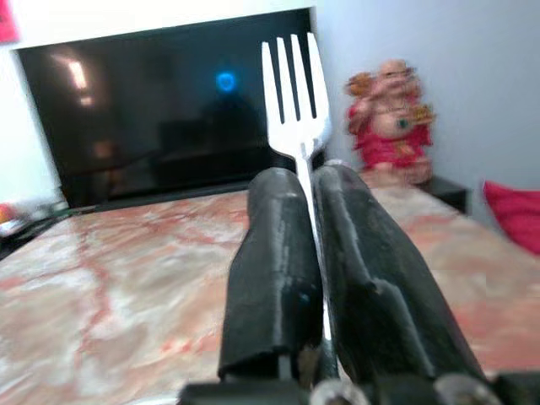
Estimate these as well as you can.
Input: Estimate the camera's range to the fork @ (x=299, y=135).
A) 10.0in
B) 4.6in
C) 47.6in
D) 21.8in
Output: B)
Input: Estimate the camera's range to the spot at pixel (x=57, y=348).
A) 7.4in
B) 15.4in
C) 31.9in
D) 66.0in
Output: B)
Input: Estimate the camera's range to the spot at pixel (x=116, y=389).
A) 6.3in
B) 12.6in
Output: B)
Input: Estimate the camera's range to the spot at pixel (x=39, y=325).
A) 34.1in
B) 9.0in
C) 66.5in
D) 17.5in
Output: D)
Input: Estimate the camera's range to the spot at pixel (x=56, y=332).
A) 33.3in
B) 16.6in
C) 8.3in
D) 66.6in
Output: B)
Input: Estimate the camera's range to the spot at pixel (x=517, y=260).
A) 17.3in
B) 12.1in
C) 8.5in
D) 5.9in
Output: A)
